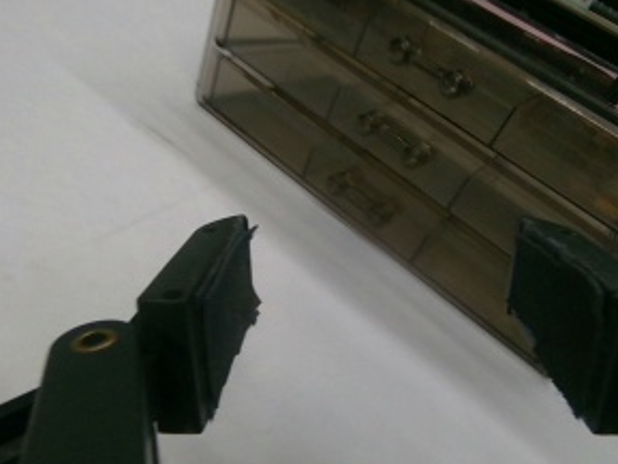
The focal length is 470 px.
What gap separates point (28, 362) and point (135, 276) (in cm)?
4.3

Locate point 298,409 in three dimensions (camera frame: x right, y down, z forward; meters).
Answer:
(-0.003, 0.059, 0.153)

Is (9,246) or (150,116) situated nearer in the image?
(9,246)

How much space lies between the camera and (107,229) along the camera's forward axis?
183 mm

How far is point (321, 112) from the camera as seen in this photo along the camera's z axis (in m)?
0.223

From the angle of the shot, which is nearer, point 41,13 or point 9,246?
point 9,246

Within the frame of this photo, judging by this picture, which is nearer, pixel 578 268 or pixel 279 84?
pixel 578 268

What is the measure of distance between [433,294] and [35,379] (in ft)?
0.522

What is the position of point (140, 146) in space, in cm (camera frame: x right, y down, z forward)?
(-7.9, -4.0, 22.6)

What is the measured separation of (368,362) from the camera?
0.176 meters

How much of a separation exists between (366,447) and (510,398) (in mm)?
73

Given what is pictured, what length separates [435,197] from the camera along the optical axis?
0.204 m

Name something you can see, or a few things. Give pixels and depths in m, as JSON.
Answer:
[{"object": "drawer box", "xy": [469, 142], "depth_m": 0.187}]

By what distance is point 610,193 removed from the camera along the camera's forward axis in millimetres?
164

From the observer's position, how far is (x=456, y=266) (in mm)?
211

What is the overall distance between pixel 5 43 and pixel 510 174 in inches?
10.13

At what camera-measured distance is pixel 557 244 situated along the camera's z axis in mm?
86

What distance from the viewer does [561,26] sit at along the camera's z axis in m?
0.985
